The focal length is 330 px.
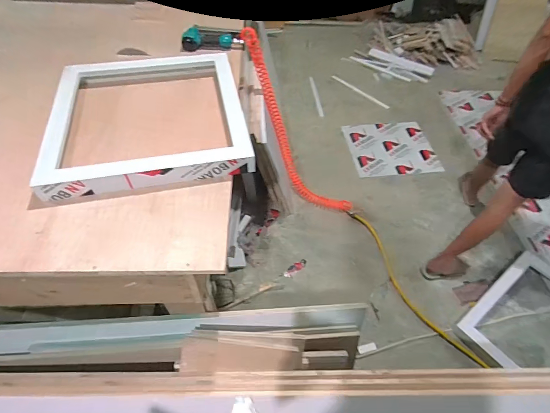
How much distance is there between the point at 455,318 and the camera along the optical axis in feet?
4.861

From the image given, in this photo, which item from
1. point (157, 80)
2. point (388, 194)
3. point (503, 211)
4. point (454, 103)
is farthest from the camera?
point (454, 103)

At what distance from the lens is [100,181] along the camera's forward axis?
0.822m

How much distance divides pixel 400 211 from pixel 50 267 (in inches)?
69.01

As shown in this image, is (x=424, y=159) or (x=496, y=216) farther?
(x=424, y=159)

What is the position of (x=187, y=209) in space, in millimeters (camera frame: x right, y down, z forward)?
(-228, 7, 846)

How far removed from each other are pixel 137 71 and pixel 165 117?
0.232 m

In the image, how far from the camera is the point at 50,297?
31.91 inches

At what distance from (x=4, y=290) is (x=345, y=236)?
1.449 m

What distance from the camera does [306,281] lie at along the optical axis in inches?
63.02

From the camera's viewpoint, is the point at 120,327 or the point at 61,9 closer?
the point at 120,327

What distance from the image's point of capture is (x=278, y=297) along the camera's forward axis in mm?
1456

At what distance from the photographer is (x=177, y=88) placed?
3.804 feet

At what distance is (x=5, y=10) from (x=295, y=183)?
1.503 m

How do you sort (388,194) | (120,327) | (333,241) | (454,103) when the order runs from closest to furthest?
(120,327), (333,241), (388,194), (454,103)

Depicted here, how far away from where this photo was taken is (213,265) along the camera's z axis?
2.480ft

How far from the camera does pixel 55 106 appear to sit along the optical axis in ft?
3.182

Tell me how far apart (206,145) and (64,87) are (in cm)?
49.3

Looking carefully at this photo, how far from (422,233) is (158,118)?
56.92 inches

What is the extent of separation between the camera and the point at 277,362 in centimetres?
92.1

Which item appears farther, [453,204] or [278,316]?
[453,204]

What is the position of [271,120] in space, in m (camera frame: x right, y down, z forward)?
(-0.019, -0.443, 1.688)

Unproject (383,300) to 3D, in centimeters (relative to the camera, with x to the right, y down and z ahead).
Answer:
(49.5, 43.1, 149.8)
